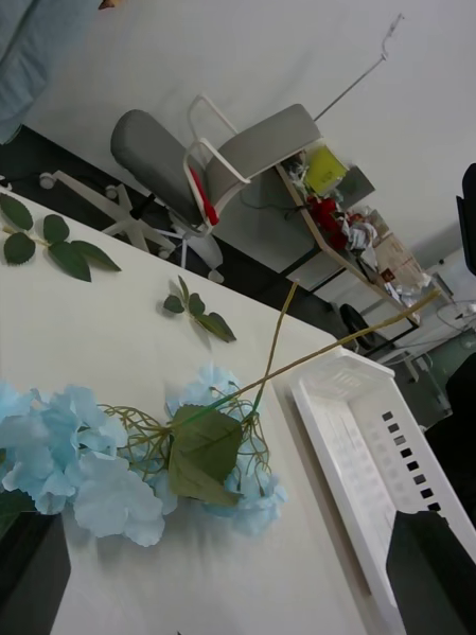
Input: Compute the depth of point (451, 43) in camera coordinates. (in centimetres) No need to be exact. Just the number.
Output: 217
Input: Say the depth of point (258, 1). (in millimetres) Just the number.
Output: 1753
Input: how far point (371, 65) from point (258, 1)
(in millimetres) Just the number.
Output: 715
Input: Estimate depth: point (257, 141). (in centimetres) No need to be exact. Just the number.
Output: 170
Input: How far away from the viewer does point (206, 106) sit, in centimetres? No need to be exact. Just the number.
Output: 197
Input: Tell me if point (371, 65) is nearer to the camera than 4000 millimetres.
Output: yes
